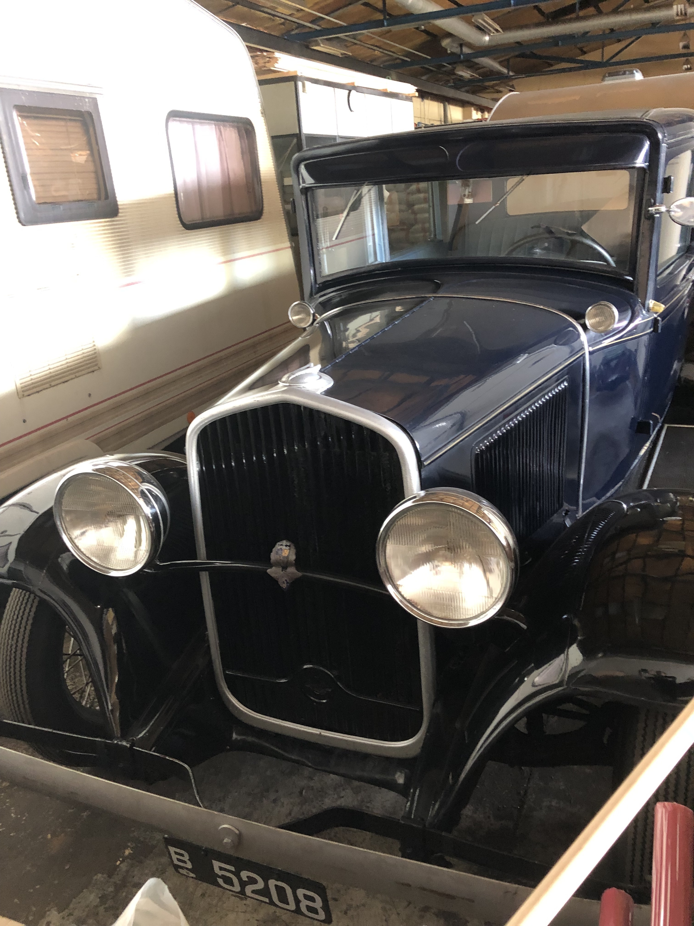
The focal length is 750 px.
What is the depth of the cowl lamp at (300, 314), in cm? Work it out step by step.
Opposite edges: (287, 314), (315, 314)
True size ~ 10.2 cm
Size in pixels = 315 - 287 = 28 px
Depth = focal length * true size / size in pixels = 750 * 10.2 / 28 = 273.2 cm
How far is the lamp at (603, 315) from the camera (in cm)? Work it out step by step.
Opposite edges: (584, 317), (618, 317)
True size ~ 10.8 cm
Size in pixels = 618 - 584 = 34 px
Depth = focal length * true size / size in pixels = 750 * 10.8 / 34 = 238.2 cm
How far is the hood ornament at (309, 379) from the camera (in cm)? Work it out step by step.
Opposite edges: (283, 375), (332, 385)
True size ~ 10.4 cm
Size in pixels = sqrt((332 - 283)**2 + (385 - 375)**2) = 50 px
Depth = focal length * true size / size in pixels = 750 * 10.4 / 50 = 156.0 cm
